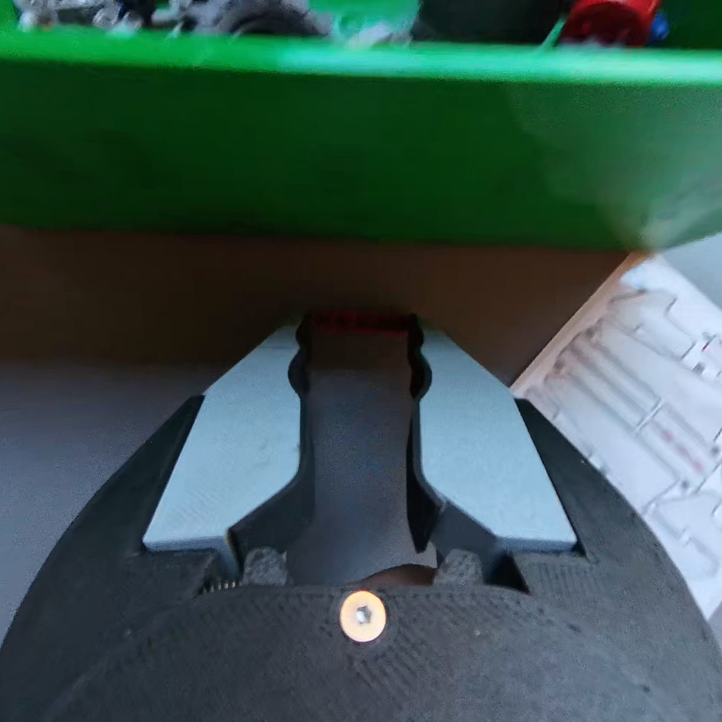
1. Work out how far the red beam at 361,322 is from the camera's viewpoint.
6.0 inches
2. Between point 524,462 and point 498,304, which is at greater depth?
Point 498,304
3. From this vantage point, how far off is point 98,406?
5.9 inches
